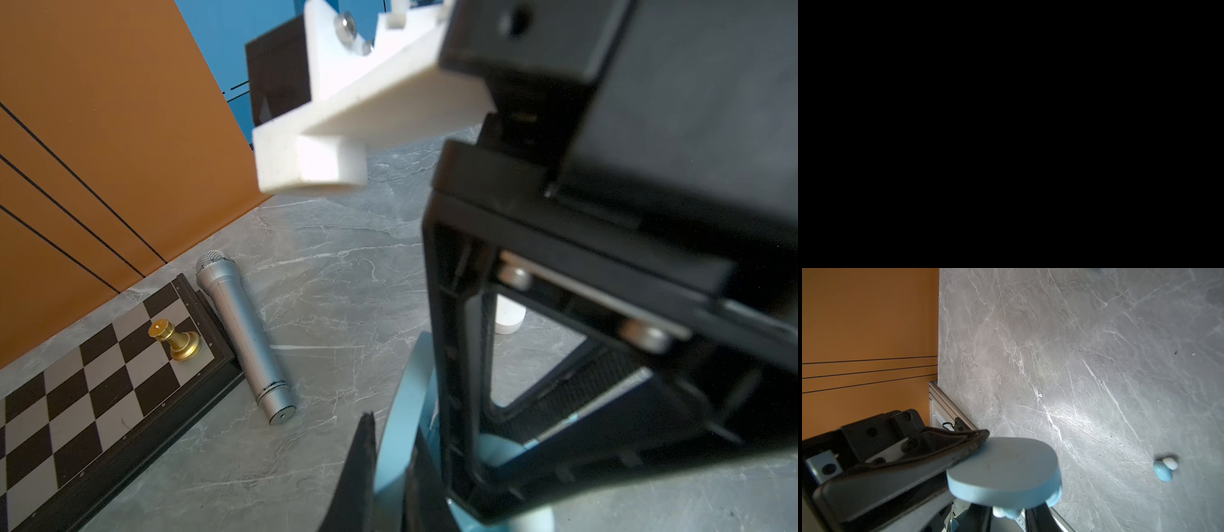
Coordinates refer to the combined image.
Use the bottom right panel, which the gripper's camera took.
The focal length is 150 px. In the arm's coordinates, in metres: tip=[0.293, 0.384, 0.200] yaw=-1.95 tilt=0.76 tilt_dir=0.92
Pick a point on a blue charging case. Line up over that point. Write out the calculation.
Blue charging case: at (1002, 468)
Going straight down, the gripper lands at: (1087, 404)
Gap right in the image ≈ 0.013 m, ignoring height (the point only appears left of the landing spot because of the viewpoint)
Gap up in the image ≈ 0.027 m, ignoring height (the point only appears below the landing spot because of the viewpoint)
Image right, in the arm's axes = (cos(yaw), sin(yaw)) = (cos(-1.95), sin(-1.95)) = (-0.370, -0.929)
Image up, in the arm's axes = (-sin(yaw), cos(yaw)) = (0.929, -0.370)
Move = gap right × image right + gap up × image up = 0.013 × (-0.370, -0.929) + 0.027 × (0.929, -0.370) = (0.020, -0.022) m
Target = tip + move = (0.293, 0.384) + (0.020, -0.022) = (0.313, 0.362) m
Distance to move = √(0.020² + (-0.022)²) = 0.030 m
Lined up to begin with (within 0.02 m)? 0.030 ≥ 0.02, so no
